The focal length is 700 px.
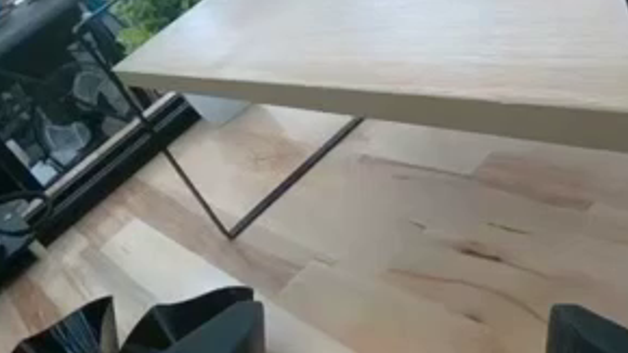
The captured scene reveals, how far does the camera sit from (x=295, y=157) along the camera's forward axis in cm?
57.3

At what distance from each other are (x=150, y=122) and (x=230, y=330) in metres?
0.693

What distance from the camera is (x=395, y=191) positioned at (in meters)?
0.451

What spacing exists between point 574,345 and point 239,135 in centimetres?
59.7

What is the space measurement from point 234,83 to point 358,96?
0.298ft

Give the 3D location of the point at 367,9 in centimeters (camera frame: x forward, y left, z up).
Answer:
(27.9, -2.1, 6.5)

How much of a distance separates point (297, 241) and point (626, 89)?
33.1 centimetres

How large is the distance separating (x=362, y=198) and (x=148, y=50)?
16.4 centimetres

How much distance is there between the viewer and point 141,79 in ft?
1.342

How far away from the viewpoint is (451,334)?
0.323m

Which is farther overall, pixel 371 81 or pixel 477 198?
pixel 477 198

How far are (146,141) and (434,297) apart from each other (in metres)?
0.485

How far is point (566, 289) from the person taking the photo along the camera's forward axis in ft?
1.013

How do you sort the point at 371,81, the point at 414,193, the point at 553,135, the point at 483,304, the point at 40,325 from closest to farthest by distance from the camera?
the point at 553,135 < the point at 371,81 < the point at 483,304 < the point at 414,193 < the point at 40,325

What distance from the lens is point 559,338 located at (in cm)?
10.0

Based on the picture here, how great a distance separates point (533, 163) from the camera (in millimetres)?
397

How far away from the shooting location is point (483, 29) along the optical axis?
0.681 ft

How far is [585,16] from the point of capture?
18.1 cm

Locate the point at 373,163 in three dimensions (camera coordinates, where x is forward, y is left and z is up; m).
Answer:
(0.495, -0.042, 0.009)

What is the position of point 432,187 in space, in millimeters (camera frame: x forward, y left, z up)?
(433, -73, -7)

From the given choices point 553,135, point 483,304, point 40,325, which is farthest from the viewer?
point 40,325

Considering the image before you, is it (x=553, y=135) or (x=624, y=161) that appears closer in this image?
(x=553, y=135)

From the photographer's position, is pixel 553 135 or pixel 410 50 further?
pixel 410 50
